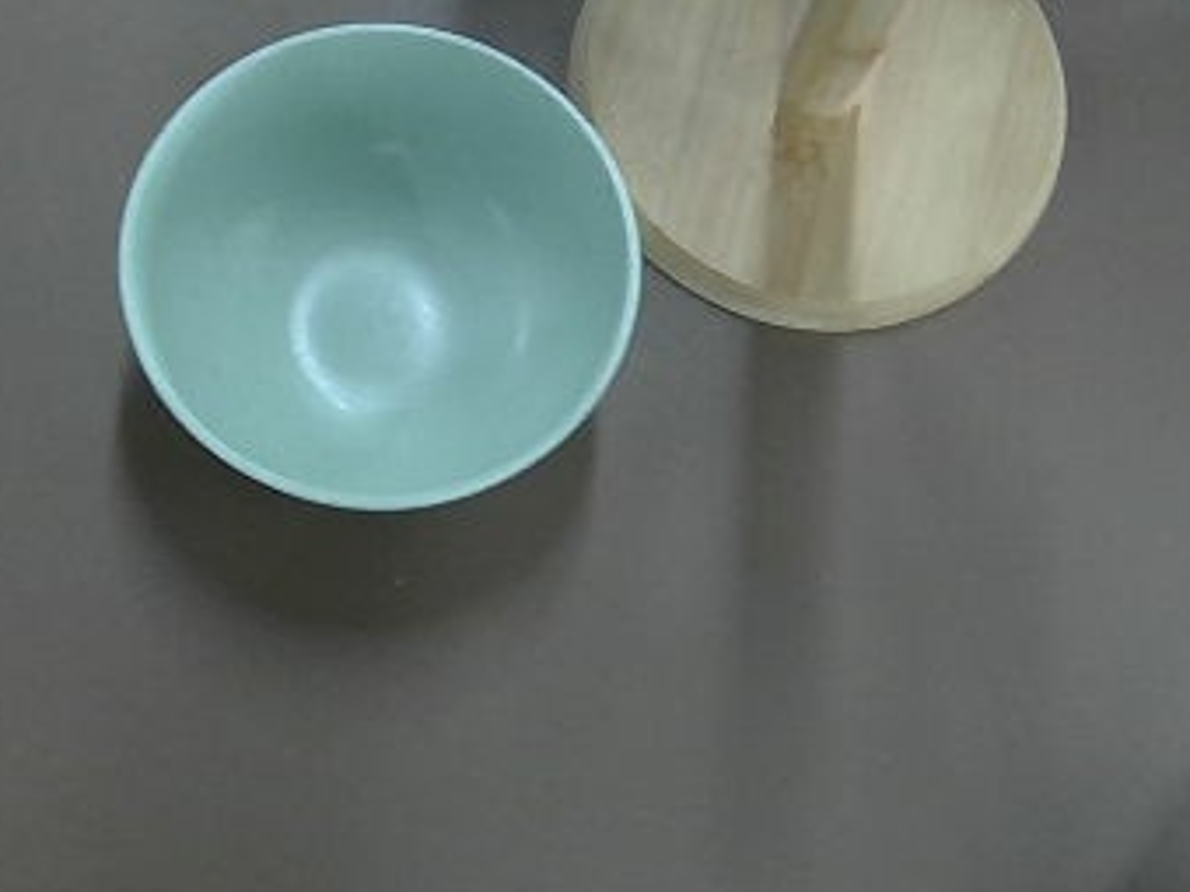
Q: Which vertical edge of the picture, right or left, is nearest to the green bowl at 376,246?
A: Left
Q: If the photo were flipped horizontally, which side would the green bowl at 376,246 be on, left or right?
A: Right
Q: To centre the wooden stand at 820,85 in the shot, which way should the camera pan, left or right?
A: Right
